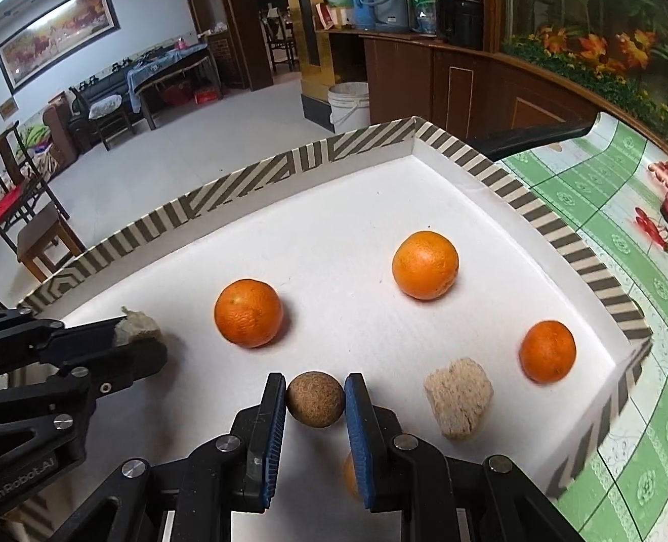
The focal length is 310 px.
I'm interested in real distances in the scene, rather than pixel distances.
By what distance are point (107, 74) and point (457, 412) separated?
5063mm

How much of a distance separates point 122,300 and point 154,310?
0.099ft

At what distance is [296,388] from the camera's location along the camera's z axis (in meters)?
0.110

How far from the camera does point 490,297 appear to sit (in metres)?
0.159

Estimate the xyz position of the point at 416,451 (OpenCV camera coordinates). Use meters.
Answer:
(0.022, 0.046, 0.070)

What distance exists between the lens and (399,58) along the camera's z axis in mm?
1134

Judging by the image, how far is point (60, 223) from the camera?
3.138 feet

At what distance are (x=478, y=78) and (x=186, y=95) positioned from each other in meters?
3.406

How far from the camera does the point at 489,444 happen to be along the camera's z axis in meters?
0.111

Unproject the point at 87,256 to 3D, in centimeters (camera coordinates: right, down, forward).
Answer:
(-15.0, -1.4, 14.8)

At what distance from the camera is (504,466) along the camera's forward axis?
0.195 feet

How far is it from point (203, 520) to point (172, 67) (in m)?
3.765

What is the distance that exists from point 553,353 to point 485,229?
9.9cm

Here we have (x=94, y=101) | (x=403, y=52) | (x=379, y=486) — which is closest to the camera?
(x=379, y=486)

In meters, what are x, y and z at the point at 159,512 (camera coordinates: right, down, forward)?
(-0.044, 0.061, 0.053)

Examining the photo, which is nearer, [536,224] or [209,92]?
[536,224]

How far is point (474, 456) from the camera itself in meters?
0.108

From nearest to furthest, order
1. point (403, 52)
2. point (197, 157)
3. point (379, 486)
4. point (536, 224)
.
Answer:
point (379, 486)
point (536, 224)
point (403, 52)
point (197, 157)

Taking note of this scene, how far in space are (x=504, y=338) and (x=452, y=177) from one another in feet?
0.413

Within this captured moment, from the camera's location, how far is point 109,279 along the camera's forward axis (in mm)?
168

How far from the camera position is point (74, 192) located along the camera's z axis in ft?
7.203

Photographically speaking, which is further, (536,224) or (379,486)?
(536,224)

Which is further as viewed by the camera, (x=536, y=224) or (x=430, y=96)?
(x=430, y=96)
